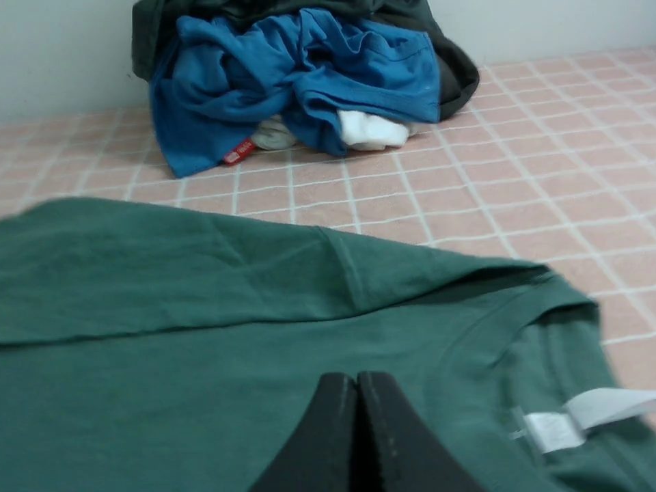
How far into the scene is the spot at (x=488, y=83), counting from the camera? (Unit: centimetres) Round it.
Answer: Depth: 69 cm.
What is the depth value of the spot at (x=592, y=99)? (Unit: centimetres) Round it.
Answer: Estimated at 62 cm.
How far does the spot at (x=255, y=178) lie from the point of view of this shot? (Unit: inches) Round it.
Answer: It's 22 in away.
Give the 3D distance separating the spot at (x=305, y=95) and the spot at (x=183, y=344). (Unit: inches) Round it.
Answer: Approximately 10 in.
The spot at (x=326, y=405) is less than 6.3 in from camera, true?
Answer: yes
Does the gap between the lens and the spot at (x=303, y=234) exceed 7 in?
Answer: yes
